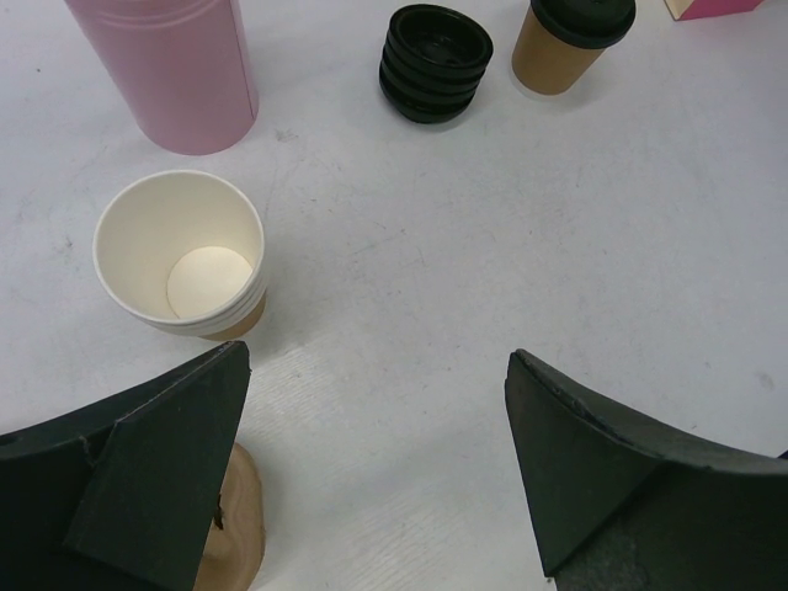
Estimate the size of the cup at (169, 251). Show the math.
True size ≈ 8.9 cm
Edge pixels: (93, 243), (267, 262)
Size in the image = sqrt((267 - 93)^2 + (262 - 243)^2) = 175 px
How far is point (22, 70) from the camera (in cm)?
40.6
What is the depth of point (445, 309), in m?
0.40
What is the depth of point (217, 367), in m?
0.12
